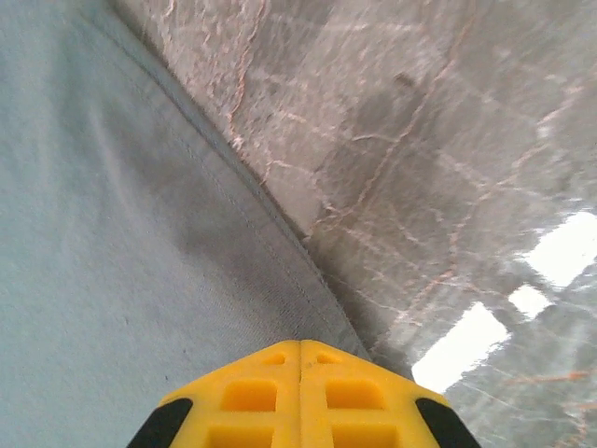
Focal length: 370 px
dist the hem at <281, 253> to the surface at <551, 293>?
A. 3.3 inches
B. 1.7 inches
A
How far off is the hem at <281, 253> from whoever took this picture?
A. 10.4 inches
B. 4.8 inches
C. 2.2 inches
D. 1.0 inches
B
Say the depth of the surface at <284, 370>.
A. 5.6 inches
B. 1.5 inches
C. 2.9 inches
C
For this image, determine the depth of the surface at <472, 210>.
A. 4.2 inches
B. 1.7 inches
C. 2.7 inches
A
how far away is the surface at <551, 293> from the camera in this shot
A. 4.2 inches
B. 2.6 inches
A
